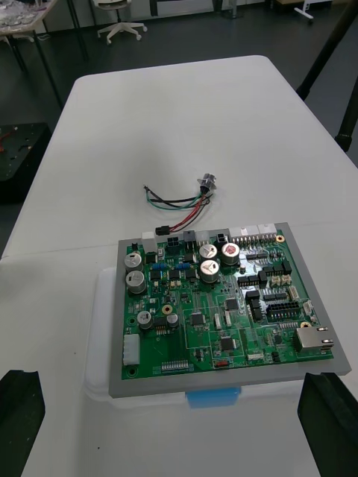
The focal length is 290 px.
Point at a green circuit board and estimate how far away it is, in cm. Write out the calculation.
Pixel: (223, 323)
Edges: (124, 313), (307, 295)
Apparent span = √((307 − 124)² + (313 − 295)²) = 184 px
Real span ≈ 17.0 cm
Depth = focal length × real span / apparent span = 290 × 17.0 / 184 = 26.8 cm
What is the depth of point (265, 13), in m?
4.315
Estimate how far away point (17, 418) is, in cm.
8.0
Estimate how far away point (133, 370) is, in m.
0.241
